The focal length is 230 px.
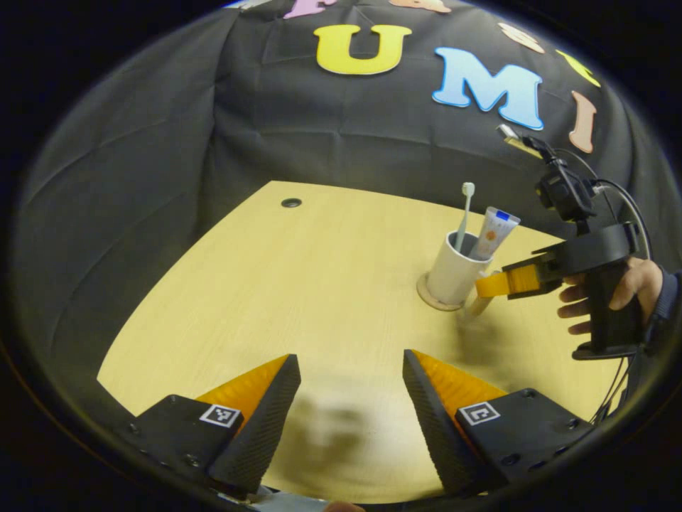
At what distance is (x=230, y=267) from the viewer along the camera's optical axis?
1.343ft

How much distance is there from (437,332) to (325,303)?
0.616ft

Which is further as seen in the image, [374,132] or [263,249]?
[374,132]

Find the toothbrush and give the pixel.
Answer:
(465, 212)

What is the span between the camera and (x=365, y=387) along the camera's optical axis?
0.244 metres

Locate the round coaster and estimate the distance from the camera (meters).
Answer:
(428,299), 0.368 meters

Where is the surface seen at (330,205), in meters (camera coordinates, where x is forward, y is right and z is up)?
(0.619, -0.029, 0.159)

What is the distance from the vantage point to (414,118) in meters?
0.581

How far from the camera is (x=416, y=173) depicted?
2.337 feet

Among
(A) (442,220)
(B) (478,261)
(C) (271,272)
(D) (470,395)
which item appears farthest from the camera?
(A) (442,220)

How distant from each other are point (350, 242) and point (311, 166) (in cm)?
48.8

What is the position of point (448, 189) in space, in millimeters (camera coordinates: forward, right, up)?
(710, 378, 270)

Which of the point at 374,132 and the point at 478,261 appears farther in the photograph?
the point at 374,132

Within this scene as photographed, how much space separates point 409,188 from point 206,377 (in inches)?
32.50

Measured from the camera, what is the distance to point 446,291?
1.130ft

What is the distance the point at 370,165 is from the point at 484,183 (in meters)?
0.416

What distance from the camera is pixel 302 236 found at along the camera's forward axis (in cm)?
50.1

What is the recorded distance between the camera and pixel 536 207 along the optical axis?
60.4 cm

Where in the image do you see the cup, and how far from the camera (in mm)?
(450, 272), 325 mm

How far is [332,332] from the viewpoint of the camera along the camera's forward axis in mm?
313
